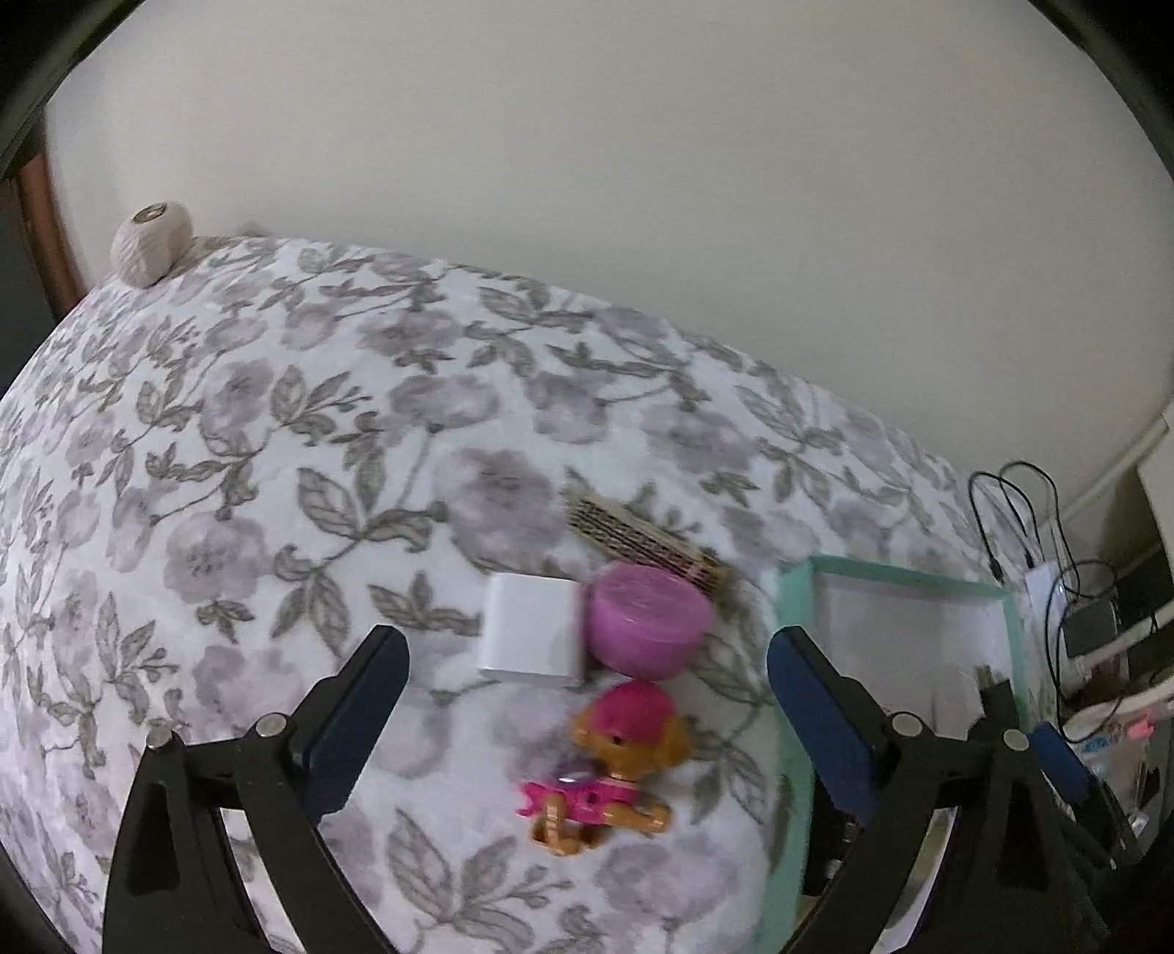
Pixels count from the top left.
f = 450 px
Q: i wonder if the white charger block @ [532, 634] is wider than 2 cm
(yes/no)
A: Yes.
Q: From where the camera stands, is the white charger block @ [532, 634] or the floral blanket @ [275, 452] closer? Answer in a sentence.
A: Out of the white charger block @ [532, 634] and the floral blanket, closest to the camera is the white charger block.
